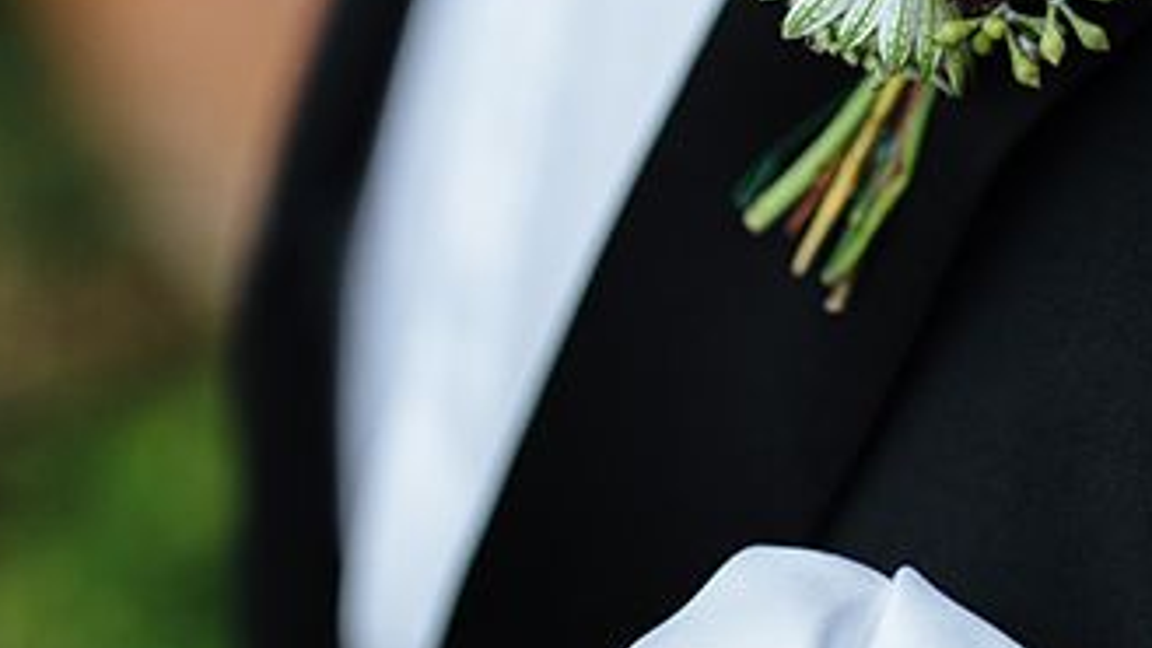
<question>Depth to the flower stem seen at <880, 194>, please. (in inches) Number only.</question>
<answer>23.1</answer>
